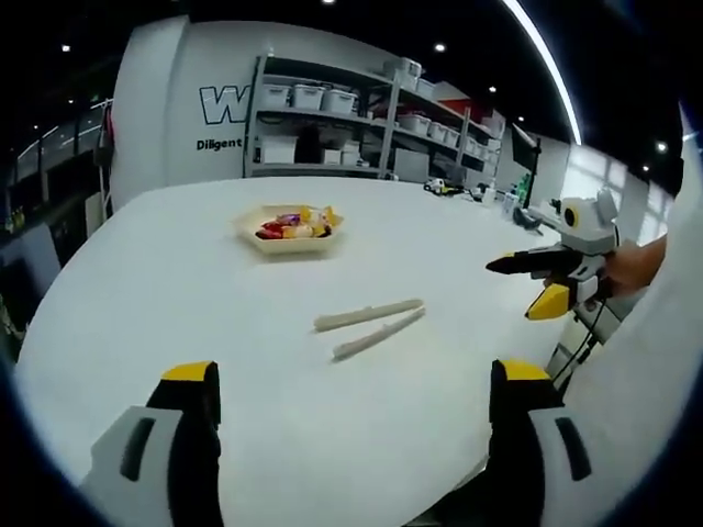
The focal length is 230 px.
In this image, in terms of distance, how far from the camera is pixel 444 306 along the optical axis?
30.9 centimetres

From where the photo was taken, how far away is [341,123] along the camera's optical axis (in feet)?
8.271

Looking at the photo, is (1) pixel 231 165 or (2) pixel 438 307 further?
(1) pixel 231 165

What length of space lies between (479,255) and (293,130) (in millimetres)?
2637

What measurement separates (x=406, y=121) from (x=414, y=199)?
2.334 metres

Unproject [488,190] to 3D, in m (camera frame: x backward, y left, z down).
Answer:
(-1.261, -0.843, -0.466)

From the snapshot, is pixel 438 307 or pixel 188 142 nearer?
pixel 438 307

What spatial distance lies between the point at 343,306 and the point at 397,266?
0.151m

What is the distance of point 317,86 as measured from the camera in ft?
7.180

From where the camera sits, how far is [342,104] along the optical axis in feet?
6.386

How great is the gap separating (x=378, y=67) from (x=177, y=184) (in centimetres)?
297.1

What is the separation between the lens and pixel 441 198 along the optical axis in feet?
3.824

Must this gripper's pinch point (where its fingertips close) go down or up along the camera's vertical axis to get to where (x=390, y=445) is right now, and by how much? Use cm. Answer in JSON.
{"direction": "down", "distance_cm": 9.0}

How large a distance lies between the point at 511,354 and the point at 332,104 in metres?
2.395

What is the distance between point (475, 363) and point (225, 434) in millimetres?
253

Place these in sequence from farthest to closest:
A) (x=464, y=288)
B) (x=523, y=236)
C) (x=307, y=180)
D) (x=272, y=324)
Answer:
1. (x=307, y=180)
2. (x=523, y=236)
3. (x=464, y=288)
4. (x=272, y=324)

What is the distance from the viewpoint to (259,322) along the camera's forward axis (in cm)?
23.6

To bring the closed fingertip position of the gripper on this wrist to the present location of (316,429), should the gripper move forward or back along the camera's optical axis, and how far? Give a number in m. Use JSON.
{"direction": "forward", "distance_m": 0.019}

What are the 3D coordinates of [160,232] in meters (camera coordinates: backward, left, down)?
(-0.385, 0.444, -0.071)

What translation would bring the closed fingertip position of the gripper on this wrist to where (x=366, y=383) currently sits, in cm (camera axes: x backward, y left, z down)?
(-6.5, -1.2, 5.8)

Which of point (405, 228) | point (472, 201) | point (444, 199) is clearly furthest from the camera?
point (472, 201)

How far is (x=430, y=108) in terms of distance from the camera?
8.991ft

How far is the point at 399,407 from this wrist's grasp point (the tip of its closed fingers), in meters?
0.095

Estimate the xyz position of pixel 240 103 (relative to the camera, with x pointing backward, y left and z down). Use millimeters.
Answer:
(-1900, 1301, -1786)

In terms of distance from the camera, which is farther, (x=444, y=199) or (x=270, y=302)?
(x=444, y=199)

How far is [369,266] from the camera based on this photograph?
0.384 m

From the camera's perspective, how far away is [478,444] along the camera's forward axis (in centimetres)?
13.3
